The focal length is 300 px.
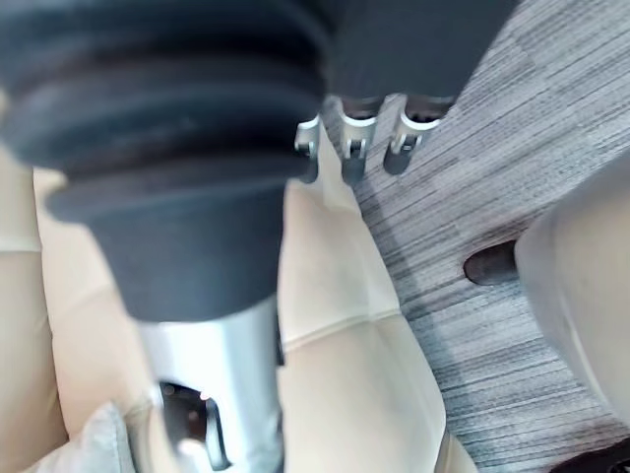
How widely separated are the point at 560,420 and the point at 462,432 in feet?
0.514

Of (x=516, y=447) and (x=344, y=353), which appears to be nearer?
(x=344, y=353)

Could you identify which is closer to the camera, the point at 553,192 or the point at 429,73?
the point at 429,73

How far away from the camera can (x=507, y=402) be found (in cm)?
51.4

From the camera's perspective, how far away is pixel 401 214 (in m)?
0.608

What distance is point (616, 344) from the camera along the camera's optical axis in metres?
0.172

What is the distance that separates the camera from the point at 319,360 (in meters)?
0.292

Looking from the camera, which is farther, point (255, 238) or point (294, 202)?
point (294, 202)

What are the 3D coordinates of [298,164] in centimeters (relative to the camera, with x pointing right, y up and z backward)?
(-0.2, 1.7, -6.1)

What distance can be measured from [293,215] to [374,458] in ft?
0.835

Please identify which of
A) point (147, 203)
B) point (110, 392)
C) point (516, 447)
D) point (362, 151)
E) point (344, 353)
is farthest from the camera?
point (516, 447)

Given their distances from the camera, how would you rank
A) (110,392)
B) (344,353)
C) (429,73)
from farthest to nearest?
1. (110,392)
2. (344,353)
3. (429,73)

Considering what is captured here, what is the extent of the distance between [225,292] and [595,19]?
72.2 cm

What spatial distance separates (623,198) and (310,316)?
0.246 m

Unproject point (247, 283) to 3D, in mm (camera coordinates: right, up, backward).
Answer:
(-13, -8, -67)

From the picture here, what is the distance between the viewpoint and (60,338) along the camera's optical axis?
1.636 feet

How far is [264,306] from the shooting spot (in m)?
0.071

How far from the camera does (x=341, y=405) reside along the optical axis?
0.916 ft

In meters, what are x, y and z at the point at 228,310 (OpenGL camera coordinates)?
(-0.018, -0.014, -0.067)

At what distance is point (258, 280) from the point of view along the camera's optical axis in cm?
6.8

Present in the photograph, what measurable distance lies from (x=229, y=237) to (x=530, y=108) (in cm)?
63.1

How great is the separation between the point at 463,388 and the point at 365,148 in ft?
1.856

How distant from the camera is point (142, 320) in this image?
6.7 centimetres
